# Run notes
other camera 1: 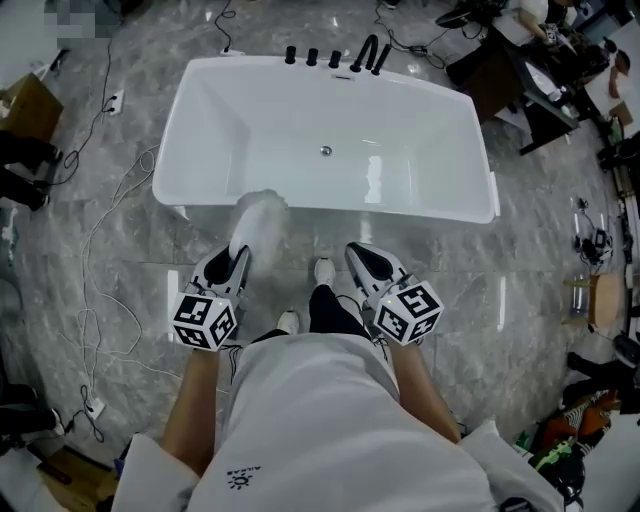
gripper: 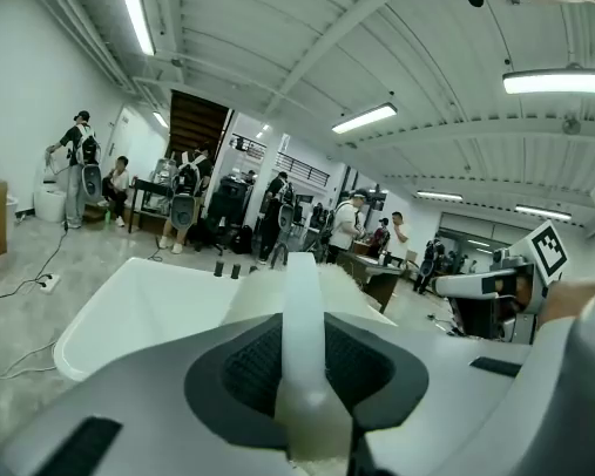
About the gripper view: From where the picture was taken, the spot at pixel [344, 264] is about 1.97 metres away.
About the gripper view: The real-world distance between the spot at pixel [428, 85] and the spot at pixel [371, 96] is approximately 0.80 metres.
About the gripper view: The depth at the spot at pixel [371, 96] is 1.88 metres.
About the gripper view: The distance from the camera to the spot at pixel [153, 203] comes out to 2.91 metres.
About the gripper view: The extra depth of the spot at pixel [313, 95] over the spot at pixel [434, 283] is 2.06 metres.
